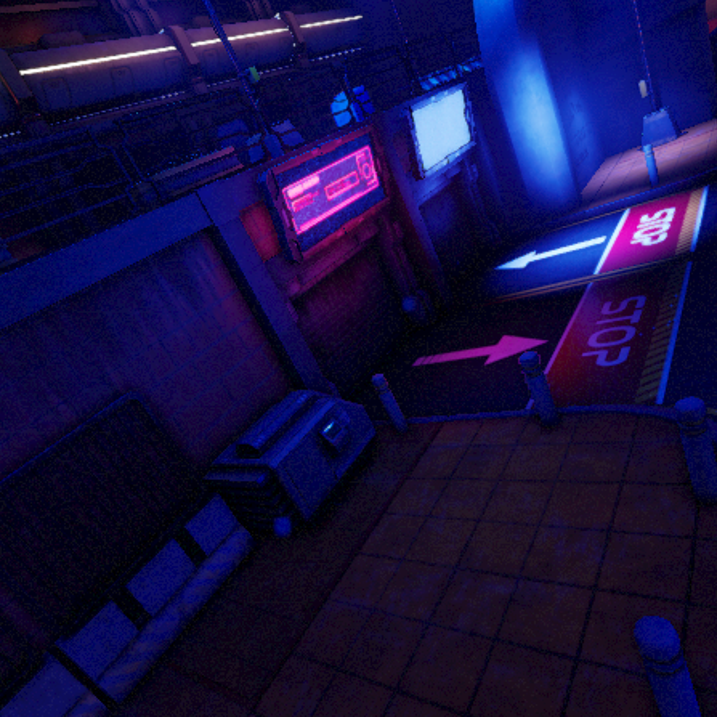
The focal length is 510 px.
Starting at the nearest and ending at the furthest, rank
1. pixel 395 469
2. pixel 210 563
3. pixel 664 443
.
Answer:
pixel 664 443
pixel 210 563
pixel 395 469

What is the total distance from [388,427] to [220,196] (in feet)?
15.1

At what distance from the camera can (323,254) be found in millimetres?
10213

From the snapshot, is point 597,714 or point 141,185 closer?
point 597,714

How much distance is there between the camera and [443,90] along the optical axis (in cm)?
1443

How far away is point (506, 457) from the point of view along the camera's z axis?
6.63 m

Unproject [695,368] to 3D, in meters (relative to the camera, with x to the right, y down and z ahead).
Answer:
(4.52, 0.16, 6.93)

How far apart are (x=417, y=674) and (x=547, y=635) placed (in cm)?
119

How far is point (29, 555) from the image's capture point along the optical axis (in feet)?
18.9

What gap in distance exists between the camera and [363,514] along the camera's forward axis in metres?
6.88

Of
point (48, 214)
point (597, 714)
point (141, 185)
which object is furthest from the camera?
point (48, 214)

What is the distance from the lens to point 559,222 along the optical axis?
1576 centimetres

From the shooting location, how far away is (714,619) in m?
3.77

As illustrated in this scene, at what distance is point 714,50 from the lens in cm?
1383

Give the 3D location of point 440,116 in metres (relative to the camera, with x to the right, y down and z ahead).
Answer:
(2.08, -6.08, 13.63)

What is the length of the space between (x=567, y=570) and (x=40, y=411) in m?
6.10

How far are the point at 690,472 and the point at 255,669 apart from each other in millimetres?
4787

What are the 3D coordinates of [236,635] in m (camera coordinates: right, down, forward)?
(-1.45, 3.31, 5.82)

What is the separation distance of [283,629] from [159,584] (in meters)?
1.81

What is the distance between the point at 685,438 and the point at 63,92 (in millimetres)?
13776

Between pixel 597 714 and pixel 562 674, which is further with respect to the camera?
pixel 562 674

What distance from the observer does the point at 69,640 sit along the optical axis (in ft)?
17.8

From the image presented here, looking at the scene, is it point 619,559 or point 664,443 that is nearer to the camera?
point 619,559
